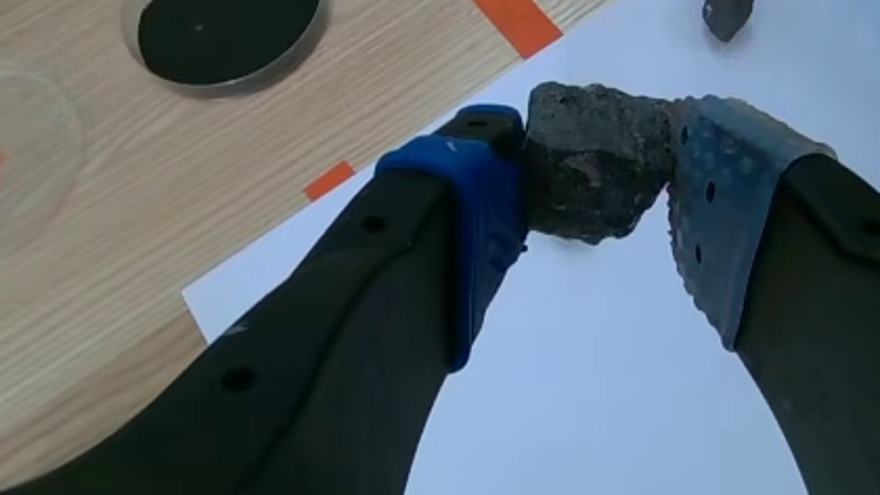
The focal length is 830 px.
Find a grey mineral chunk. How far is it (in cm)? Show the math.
Position in the image: (598, 162)
Edge pixels: (594, 242), (602, 87)
Size in pixels = √((602 − 594)² + (242 − 87)²) = 155 px
Real size ≈ 2.7 cm
Depth = focal length × real size ÷ size in pixels = 830 × 2.7 ÷ 155 = 14.5 cm
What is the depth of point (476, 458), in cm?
26.8
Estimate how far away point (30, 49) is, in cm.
35.6
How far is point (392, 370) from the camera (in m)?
0.098
